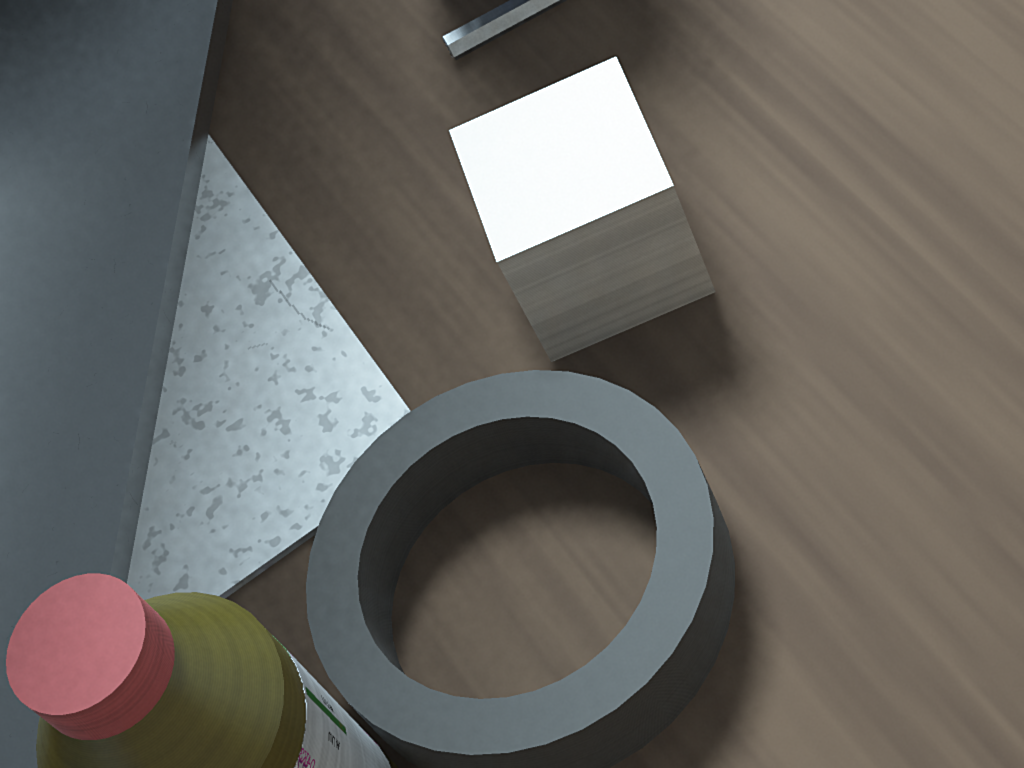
The distance of the bottle at (171,685) from the cube at (581,210) is about 17 cm.
In camera coordinates, the bottle at (171,685) has a depth of 40 cm.
Of pixel (178,83) and the cube at (581,210), nearest the camera position is the cube at (581,210).
